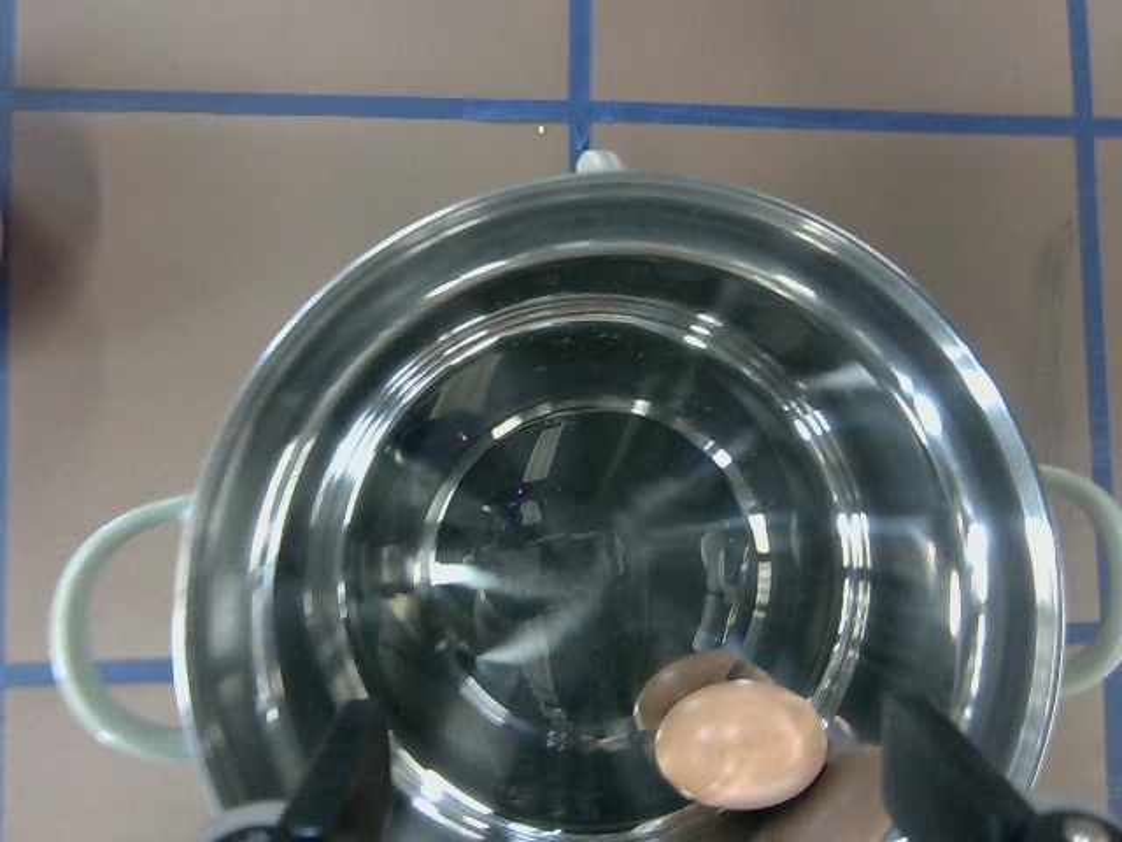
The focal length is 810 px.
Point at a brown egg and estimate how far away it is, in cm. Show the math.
Location: (742, 744)
Endpoints: (657, 732), (824, 757)
Size in the image = √((824 - 657)² + (757 - 732)²) = 169 px
Actual size ≈ 5.4 cm
Distance = focal length · actual size / size in the image = 810 · 5.4 / 169 = 25.9 cm
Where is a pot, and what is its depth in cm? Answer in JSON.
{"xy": [609, 425], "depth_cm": 30.4}
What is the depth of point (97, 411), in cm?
32.6
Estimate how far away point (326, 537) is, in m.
0.256
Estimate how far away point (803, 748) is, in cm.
26.2
